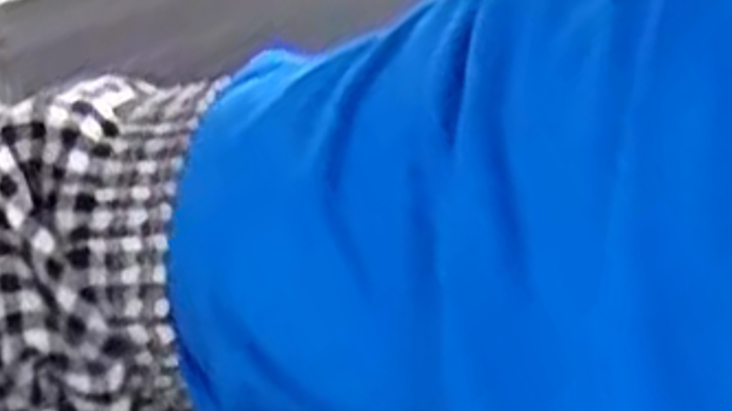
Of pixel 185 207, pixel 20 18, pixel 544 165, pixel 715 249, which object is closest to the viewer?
pixel 715 249

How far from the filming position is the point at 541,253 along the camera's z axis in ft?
0.97

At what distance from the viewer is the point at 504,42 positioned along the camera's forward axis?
0.31m

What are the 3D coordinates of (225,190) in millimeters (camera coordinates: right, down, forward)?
(-32, -3, 365)

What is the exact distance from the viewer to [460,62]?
316mm

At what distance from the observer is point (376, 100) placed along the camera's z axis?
340mm

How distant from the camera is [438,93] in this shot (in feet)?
1.05

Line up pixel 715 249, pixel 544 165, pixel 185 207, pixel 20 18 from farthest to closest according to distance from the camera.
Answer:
pixel 20 18 > pixel 185 207 > pixel 544 165 > pixel 715 249

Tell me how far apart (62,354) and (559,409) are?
0.13m

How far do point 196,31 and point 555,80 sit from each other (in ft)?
1.59

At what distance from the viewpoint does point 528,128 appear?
0.30 m

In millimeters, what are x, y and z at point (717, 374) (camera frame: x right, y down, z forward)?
(57, 27, 270)

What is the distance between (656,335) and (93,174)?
160 mm

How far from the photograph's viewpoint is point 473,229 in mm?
309

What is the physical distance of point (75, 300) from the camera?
377mm

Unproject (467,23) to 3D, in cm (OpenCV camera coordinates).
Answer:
(2.0, -3.6, 31.6)

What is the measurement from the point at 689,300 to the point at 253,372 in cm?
11.6

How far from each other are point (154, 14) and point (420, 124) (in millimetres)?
446

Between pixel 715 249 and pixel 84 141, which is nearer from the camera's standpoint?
pixel 715 249

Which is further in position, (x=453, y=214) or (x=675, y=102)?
(x=453, y=214)

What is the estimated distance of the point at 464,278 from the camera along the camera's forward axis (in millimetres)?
309

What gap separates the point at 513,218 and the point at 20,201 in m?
0.13

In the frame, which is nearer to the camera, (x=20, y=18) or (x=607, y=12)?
(x=607, y=12)
